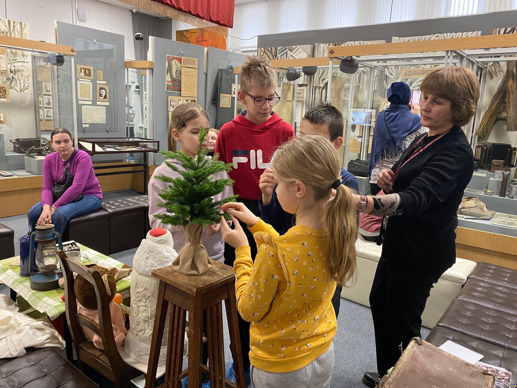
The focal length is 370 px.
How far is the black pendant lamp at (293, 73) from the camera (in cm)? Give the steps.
Edges: (285, 74), (300, 74)
Physical size ≈ 21.1 cm
Size in the image = 300 − 285 = 15 px
Distance from the camera = focal length × physical size / size in the image = 370 × 21.1 / 15 = 520.5 cm
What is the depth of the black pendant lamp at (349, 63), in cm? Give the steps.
Edges: (339, 64), (358, 64)
Physical size ≈ 20.9 cm
Size in the image = 358 − 339 = 19 px
Distance from the camera = focal length × physical size / size in the image = 370 × 20.9 / 19 = 407.0 cm
